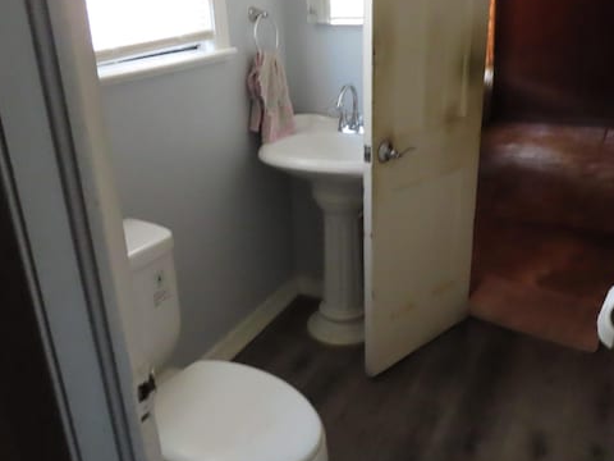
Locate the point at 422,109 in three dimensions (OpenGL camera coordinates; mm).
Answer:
(387, 403, -1950)

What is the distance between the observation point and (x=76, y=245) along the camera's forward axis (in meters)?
0.64

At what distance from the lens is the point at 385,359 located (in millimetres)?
2196

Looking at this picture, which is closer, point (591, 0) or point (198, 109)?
point (198, 109)

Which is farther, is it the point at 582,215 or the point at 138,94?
the point at 582,215

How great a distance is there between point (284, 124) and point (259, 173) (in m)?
0.22

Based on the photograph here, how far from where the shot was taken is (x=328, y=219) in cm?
232

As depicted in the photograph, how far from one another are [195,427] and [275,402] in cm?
20

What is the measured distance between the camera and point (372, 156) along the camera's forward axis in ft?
6.02

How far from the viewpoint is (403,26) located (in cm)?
179

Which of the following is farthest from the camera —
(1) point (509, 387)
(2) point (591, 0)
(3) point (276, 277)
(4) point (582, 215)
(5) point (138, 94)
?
(2) point (591, 0)

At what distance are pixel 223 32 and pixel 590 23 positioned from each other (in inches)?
172

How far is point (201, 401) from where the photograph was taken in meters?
1.45

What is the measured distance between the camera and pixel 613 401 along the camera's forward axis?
6.61ft

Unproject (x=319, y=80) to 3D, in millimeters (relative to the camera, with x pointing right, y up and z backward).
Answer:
(50, 609, -2388)

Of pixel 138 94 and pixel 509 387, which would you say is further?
pixel 509 387

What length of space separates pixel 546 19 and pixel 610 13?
1.75ft

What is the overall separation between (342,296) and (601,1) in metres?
4.24

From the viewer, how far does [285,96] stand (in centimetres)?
227

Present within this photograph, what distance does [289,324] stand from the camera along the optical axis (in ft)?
8.41

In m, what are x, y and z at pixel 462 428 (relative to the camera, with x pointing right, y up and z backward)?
(0.52, -0.66, -1.94)

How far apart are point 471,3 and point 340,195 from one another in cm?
81

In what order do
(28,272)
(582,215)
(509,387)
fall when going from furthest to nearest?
(582,215) → (509,387) → (28,272)
